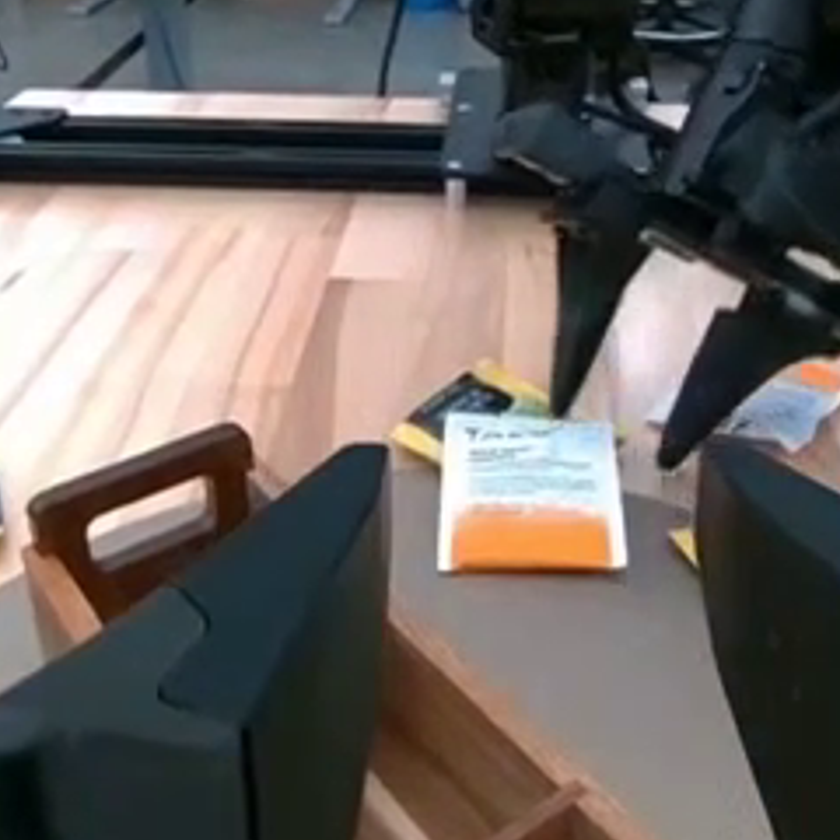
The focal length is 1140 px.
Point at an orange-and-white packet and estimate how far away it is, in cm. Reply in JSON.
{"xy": [526, 491], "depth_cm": 42.6}
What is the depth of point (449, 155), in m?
0.688
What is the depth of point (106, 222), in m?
0.655
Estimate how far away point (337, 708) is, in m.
0.081
